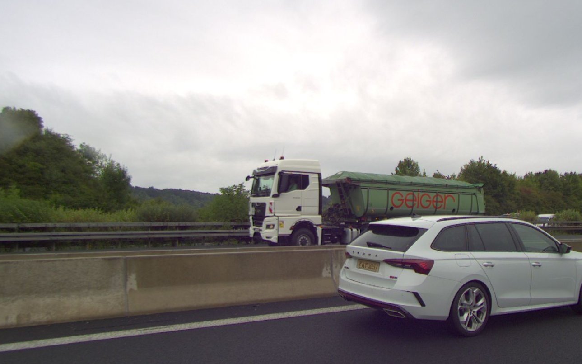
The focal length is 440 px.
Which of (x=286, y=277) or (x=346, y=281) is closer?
(x=346, y=281)

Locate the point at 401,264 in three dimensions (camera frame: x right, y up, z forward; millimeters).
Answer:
(1245, -893, 4898)

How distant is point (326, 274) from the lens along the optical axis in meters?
4.69

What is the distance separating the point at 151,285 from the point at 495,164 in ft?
236

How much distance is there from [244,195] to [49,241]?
9.43 m

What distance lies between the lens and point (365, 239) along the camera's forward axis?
4.99m

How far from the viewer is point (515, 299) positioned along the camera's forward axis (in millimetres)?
5696

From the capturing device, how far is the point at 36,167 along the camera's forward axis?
42.4m

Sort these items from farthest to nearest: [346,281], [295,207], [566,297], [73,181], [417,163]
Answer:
1. [417,163]
2. [73,181]
3. [295,207]
4. [566,297]
5. [346,281]

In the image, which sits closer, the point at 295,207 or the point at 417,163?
the point at 295,207

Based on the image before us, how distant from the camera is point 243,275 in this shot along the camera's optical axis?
734 cm

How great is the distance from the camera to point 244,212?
23.7m

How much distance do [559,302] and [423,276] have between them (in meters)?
2.77

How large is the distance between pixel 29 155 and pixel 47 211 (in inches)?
1008

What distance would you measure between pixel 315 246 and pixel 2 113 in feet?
171

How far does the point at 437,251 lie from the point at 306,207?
12.4m

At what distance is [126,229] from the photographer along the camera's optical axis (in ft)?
69.6

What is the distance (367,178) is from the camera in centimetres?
1921

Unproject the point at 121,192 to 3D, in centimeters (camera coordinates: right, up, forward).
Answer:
(-1726, -113, 4674)

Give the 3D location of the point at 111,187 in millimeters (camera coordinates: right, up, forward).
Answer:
(-18219, -628, 46568)

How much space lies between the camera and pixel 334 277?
15.2 ft

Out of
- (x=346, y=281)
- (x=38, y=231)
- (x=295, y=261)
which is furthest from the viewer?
(x=38, y=231)

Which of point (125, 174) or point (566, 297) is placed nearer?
point (566, 297)
